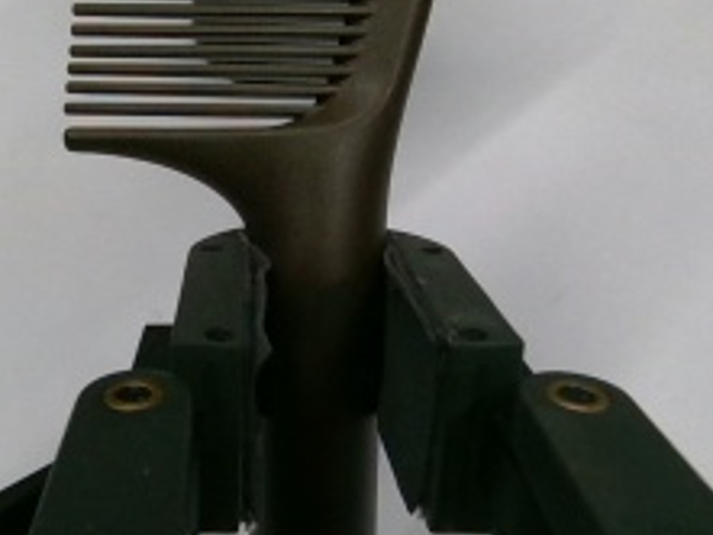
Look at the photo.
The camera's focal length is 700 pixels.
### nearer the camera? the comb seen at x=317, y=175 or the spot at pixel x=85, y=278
the comb seen at x=317, y=175

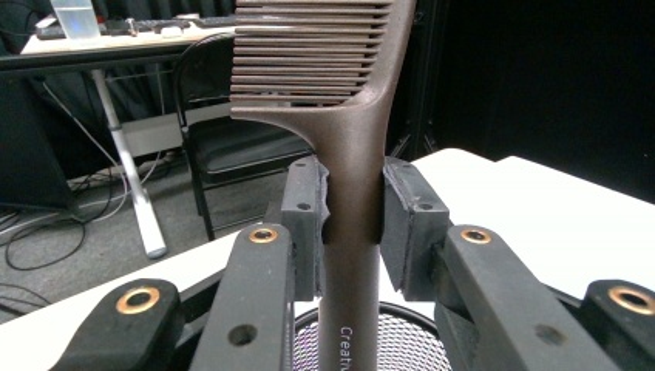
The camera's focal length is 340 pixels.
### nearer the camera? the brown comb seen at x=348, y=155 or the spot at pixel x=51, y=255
the brown comb seen at x=348, y=155

